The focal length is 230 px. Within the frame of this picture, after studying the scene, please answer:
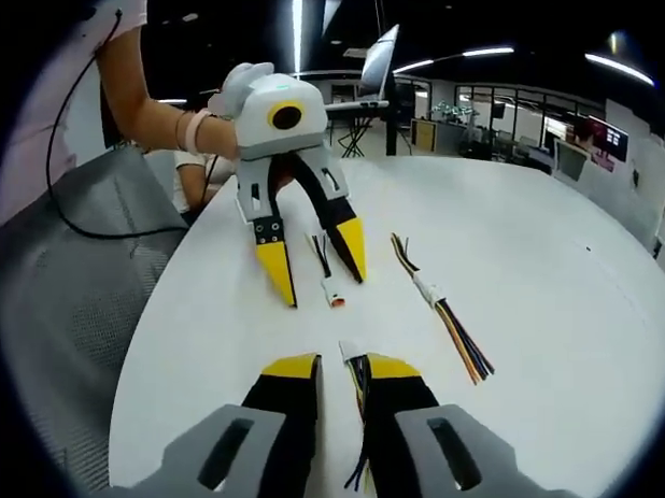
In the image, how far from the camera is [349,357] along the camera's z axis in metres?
0.124

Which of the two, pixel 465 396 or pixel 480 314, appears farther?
pixel 480 314

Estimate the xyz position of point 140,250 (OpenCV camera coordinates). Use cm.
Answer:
(-24.3, -0.1, 21.2)

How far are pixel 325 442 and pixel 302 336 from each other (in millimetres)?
71

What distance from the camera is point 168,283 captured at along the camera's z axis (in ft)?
0.621

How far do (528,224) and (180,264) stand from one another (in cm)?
47.4

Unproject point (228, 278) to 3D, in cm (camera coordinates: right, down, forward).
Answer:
(-9.6, 2.6, 19.3)

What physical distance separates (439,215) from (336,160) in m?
0.158

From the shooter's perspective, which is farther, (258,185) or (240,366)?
(258,185)

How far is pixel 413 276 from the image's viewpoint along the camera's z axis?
17.5 centimetres

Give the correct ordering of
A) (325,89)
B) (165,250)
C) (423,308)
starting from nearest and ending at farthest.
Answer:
(423,308), (165,250), (325,89)

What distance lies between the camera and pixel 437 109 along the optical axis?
418.5 cm

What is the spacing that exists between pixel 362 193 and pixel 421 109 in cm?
595.5

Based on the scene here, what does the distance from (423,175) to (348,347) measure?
1.292ft

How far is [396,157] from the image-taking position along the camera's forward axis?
558 millimetres

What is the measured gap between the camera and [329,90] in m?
4.659

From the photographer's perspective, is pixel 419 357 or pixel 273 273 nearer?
pixel 419 357

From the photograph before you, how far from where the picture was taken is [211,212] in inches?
12.99

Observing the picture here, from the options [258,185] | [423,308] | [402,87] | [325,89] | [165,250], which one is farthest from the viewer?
[325,89]

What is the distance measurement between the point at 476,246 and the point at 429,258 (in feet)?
0.210

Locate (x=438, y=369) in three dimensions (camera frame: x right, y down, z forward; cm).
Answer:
(6.3, 7.1, 11.0)

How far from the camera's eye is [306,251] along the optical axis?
0.220 metres

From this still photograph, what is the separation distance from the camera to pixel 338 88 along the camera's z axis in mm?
4633
